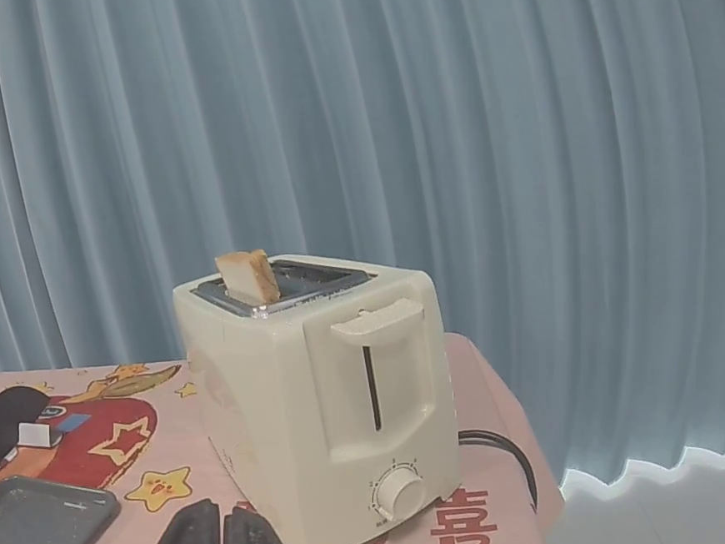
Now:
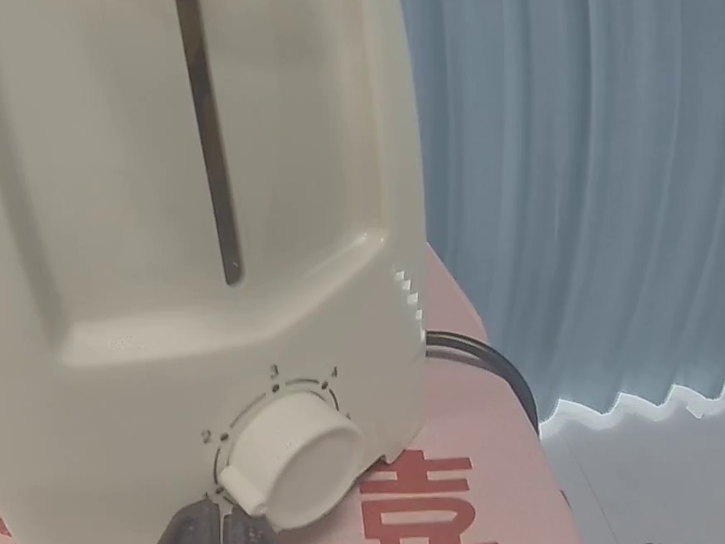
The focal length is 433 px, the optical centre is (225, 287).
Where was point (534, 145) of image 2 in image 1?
[579, 235]
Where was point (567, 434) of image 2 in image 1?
[637, 491]
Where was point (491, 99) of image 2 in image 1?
[537, 201]
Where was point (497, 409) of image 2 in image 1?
[505, 467]
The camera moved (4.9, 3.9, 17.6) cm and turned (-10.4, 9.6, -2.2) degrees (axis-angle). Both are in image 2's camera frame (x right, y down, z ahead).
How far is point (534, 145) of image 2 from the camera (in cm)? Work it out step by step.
In image 1: (579, 235)
Lens distortion: too large to triangulate
Depth ≈ 75.8 cm
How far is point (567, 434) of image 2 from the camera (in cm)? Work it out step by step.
In image 1: (637, 491)
Lens distortion: too large to triangulate
Depth ≈ 93.6 cm
